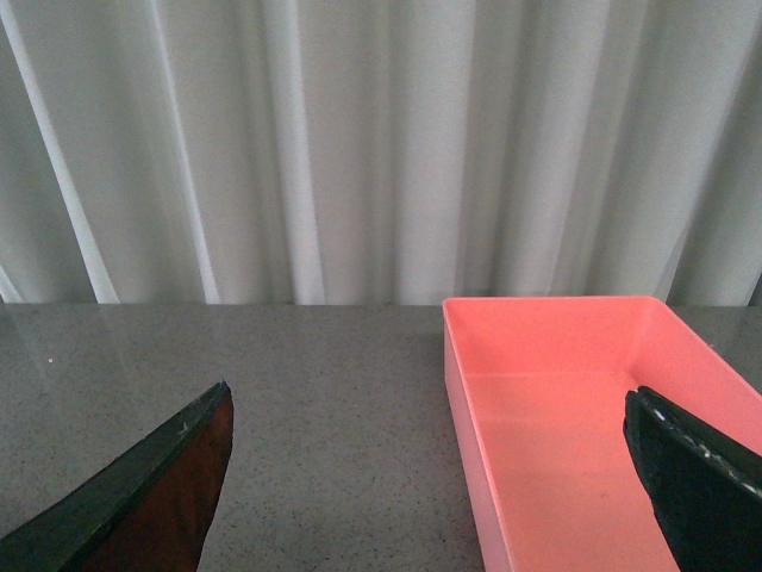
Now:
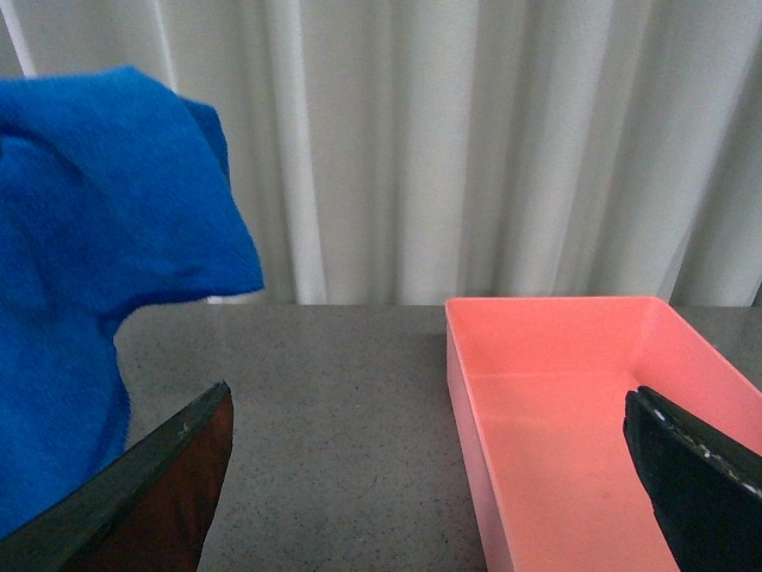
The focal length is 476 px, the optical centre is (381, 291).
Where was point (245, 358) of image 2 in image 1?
[244, 358]
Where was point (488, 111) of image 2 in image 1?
[485, 111]
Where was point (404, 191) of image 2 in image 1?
[401, 191]
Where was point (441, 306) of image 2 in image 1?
[438, 306]
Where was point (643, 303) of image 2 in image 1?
[640, 302]
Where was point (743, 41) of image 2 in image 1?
[738, 41]
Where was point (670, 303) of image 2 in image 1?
[667, 302]
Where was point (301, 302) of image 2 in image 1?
[300, 302]
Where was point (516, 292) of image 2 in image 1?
[514, 292]
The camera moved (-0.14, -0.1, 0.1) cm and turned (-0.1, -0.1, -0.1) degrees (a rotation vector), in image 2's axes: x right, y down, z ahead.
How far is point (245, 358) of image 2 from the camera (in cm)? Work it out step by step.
Same point in image 1: (244, 358)
Lens distortion: small
Corrected for the turn = (244, 358) rotated by (0.1, 0.1, 0.1) degrees = (245, 357)
Shift in y = 357 - 358 = -1 px, too small to triangulate
Depth by eye ≈ 61.2 cm
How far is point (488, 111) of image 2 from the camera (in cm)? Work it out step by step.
Same point in image 1: (485, 111)
Lens distortion: small
Corrected for the turn = (485, 111) rotated by (0.1, 0.1, 0.1) degrees = (486, 110)
Shift in x = 486 - 488 = -2 px, too small to triangulate
Depth by eye ≈ 60.4 cm
